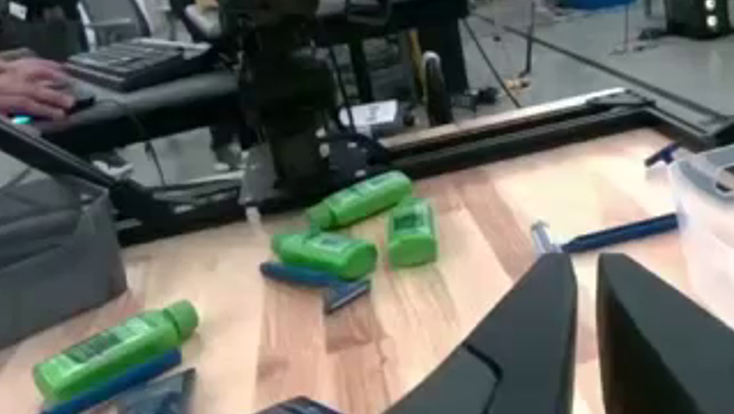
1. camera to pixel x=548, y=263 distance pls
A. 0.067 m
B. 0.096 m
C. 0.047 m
B
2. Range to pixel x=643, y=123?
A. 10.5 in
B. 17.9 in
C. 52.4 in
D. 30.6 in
D
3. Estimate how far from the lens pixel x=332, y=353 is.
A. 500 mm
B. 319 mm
A
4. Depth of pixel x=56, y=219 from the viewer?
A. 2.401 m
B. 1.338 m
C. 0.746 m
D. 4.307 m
C
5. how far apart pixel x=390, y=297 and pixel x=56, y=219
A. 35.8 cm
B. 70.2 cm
A
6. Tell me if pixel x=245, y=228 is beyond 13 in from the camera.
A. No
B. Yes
B
